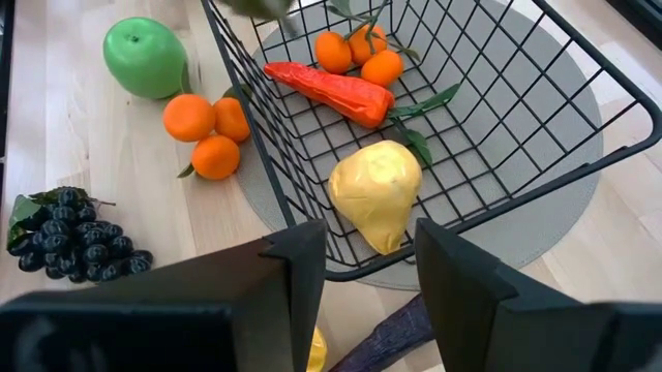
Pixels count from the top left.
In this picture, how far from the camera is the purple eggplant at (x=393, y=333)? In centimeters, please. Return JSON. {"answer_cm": 23.8}
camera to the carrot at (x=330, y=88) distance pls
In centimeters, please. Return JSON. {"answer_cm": 32.9}
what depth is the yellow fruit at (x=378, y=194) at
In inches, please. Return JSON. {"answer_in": 9.4}
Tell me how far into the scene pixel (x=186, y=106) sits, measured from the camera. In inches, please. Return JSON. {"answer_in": 11.4}
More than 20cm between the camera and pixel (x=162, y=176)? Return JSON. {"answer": true}
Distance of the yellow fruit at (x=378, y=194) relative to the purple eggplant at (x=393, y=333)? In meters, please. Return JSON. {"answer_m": 0.099}
